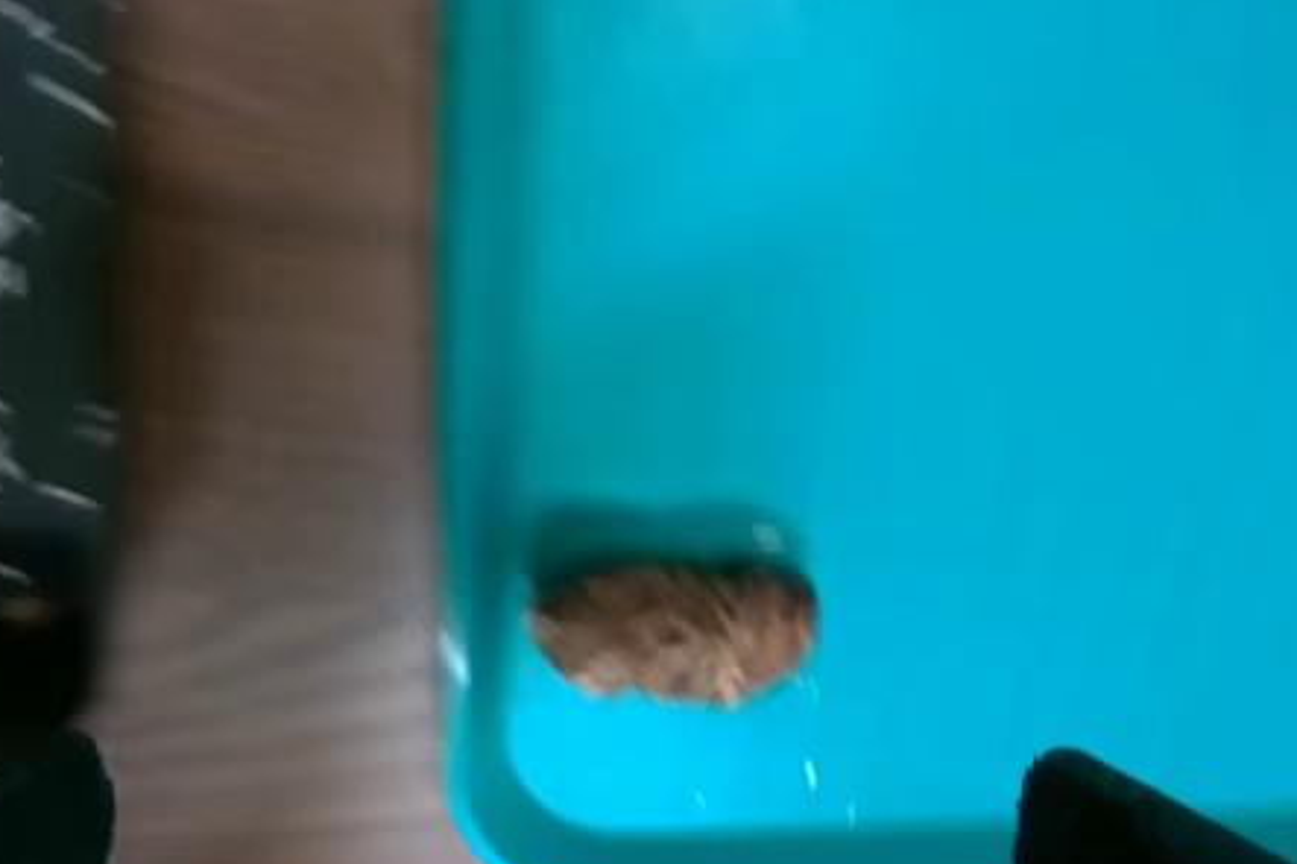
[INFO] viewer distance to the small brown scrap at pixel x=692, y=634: 201 mm
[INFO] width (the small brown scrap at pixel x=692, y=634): 29 mm
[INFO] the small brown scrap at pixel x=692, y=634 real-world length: 61 mm
